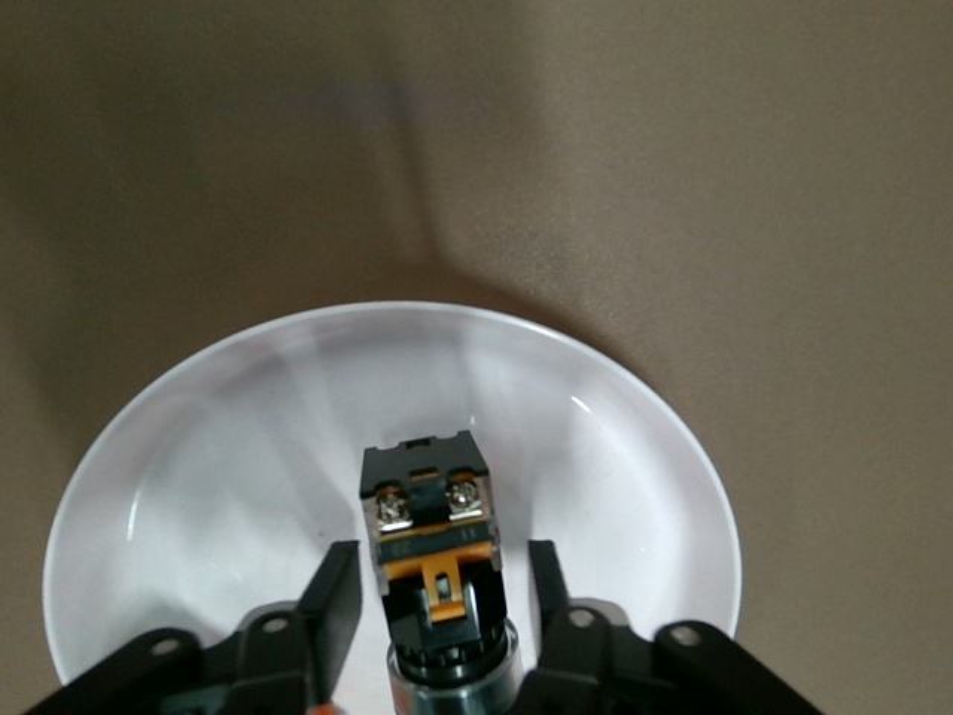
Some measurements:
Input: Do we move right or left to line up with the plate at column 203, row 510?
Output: left
